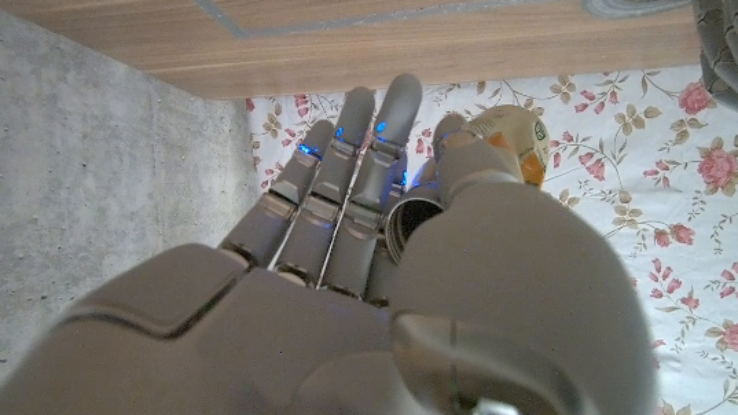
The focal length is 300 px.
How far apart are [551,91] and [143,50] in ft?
2.240

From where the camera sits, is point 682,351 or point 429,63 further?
point 682,351

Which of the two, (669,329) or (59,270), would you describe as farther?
(669,329)

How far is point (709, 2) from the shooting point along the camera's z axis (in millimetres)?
247

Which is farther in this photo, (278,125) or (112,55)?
(278,125)

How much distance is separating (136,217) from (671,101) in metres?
0.932

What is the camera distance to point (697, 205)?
566mm

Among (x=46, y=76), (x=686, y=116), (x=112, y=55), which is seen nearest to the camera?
(x=46, y=76)

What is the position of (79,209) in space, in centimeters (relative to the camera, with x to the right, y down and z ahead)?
(-39.3, 0.3, 39.4)

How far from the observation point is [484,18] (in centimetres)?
38.5

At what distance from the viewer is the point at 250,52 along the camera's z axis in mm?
447

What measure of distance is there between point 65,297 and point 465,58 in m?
0.645

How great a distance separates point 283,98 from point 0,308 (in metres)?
0.533

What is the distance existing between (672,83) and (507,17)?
1.335 ft

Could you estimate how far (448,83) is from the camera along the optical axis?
2.004ft

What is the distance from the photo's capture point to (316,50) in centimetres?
44.6

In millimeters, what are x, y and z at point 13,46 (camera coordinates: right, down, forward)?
(-401, -168, 331)

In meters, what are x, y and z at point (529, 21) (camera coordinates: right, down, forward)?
(0.195, -0.210, 0.392)

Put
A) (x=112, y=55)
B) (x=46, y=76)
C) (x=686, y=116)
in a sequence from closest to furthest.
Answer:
1. (x=46, y=76)
2. (x=112, y=55)
3. (x=686, y=116)

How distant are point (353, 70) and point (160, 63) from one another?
30.7 cm

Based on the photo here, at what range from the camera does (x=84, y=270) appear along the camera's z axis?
1.307 feet

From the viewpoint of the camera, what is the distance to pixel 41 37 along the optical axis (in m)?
0.359

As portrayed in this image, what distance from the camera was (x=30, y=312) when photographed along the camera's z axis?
1.106 ft
